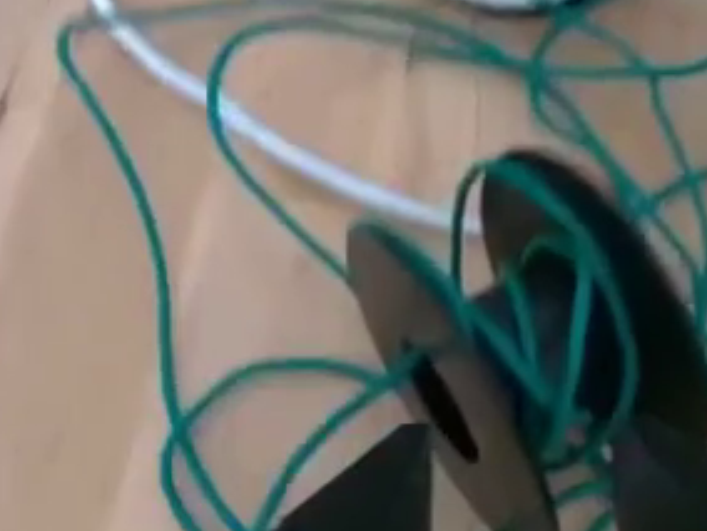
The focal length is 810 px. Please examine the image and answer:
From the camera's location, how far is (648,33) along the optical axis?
0.22 metres

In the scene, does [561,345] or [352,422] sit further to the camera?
[352,422]

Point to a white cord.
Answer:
(237, 120)

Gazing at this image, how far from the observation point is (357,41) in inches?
8.71

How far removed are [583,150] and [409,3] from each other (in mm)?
64

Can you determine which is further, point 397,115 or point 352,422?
point 397,115

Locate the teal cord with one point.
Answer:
(185,464)

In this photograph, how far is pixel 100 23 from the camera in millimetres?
225

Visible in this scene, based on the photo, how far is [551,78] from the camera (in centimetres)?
21.5

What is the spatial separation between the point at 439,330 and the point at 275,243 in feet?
0.23

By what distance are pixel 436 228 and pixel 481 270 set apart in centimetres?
1.5

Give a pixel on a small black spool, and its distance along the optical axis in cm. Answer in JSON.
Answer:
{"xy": [521, 340], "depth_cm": 12.9}

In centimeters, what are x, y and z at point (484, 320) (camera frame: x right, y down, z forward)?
(2.1, 0.9, 12.7)

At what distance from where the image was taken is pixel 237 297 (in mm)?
189

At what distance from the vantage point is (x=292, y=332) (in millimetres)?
185

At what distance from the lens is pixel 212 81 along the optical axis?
0.21m

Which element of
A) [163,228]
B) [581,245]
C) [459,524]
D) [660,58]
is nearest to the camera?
[581,245]

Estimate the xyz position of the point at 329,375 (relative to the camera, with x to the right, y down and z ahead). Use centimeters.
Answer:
(-0.5, 2.5, 18.0)

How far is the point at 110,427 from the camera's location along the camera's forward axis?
6.95 inches

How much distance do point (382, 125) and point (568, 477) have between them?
99 millimetres
